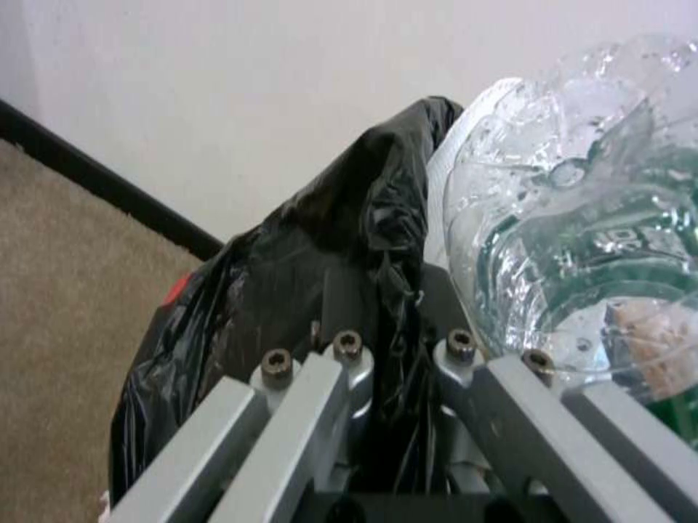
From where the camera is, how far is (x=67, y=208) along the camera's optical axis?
57.1cm

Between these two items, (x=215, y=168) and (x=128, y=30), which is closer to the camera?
(x=128, y=30)

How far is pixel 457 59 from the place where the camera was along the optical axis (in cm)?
53.3

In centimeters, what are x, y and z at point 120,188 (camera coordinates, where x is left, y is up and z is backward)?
(39.2, 9.3, -60.8)

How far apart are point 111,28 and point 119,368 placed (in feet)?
1.206

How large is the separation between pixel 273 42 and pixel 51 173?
41.1 cm

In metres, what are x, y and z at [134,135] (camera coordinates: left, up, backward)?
(0.347, 0.153, -0.573)

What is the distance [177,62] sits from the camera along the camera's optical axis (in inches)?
20.62

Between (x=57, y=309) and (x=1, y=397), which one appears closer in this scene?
(x=1, y=397)

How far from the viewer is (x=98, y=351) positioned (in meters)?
0.498

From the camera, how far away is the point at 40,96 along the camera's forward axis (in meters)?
0.541

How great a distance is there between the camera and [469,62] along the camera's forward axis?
0.536 m

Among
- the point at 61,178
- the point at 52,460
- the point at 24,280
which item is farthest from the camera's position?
the point at 61,178

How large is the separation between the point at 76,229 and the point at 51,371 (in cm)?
18.9

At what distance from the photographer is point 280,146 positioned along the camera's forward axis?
0.589 m

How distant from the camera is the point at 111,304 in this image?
0.540 meters

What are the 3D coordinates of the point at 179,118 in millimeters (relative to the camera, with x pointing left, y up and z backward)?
(267, 170, -562)

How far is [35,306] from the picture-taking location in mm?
480

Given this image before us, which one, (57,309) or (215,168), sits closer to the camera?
(57,309)

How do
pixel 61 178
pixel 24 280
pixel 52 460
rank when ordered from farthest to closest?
pixel 61 178 → pixel 24 280 → pixel 52 460

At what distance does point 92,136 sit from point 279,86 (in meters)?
0.318

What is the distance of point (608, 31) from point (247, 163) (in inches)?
23.09

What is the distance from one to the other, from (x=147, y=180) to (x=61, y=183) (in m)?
0.133
